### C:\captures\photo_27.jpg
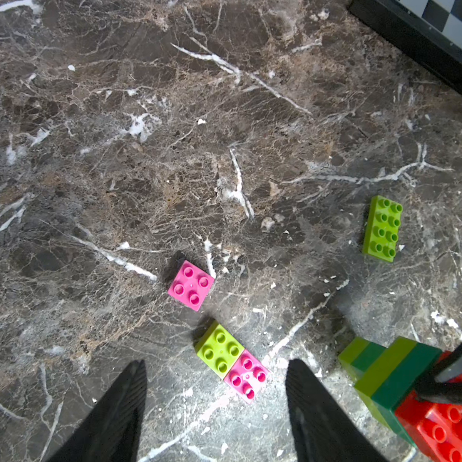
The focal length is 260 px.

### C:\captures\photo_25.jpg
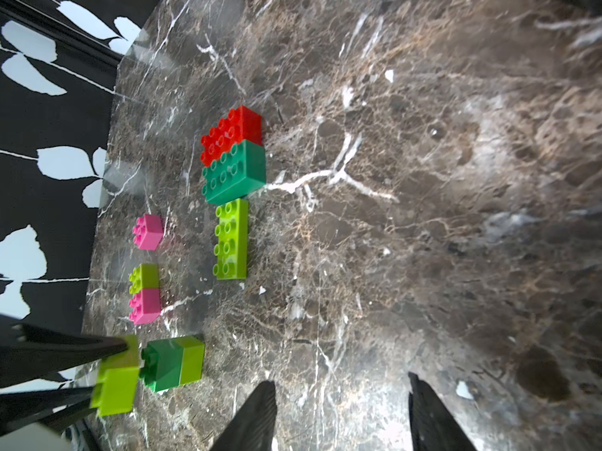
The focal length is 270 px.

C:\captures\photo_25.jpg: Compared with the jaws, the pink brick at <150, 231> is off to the left.
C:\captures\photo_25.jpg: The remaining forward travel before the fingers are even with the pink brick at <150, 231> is 9.6 in.
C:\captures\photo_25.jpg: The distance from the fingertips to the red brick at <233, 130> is 7.9 in.
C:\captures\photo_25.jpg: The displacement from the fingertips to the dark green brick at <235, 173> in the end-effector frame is 3.3 in to the left, 1.4 in up and 5.7 in forward.
